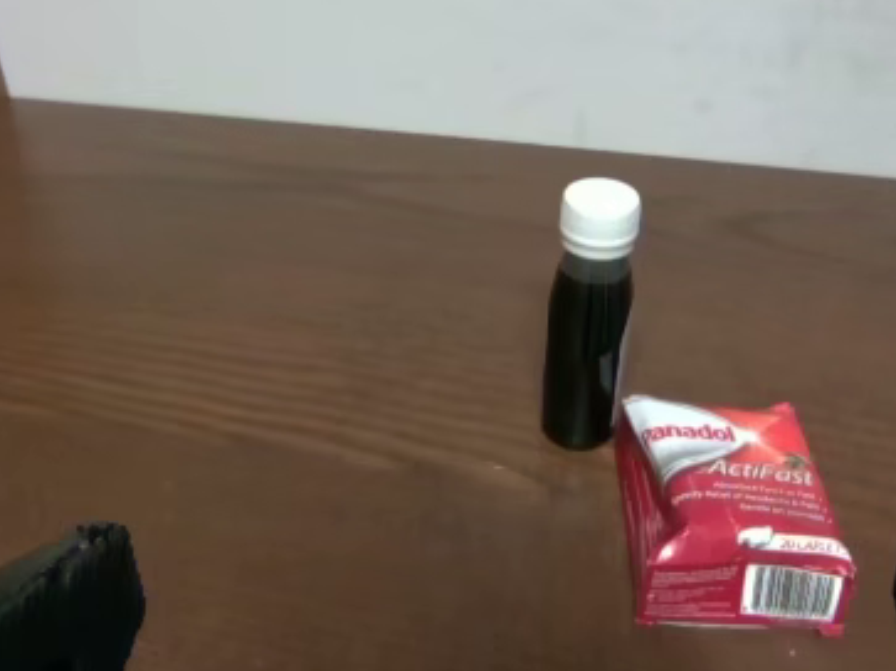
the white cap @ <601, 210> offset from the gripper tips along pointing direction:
20.7 centimetres
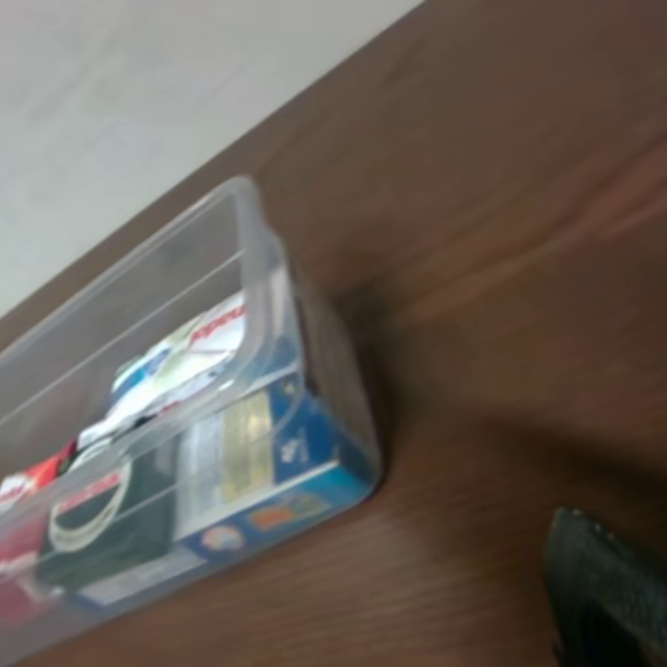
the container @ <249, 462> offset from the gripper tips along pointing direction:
14.1 centimetres
